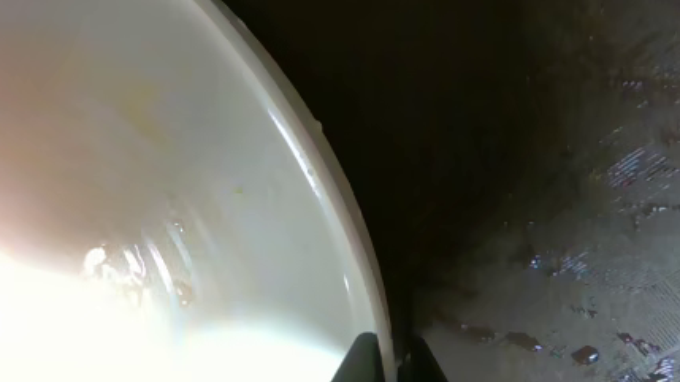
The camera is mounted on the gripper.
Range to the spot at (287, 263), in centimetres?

10.4 cm

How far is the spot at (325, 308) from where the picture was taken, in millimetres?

104 mm

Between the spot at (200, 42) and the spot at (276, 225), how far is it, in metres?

0.037 m

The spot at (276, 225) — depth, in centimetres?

10.3 cm

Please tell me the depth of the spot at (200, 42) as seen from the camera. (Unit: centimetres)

9.6 cm

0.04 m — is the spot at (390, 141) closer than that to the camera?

No

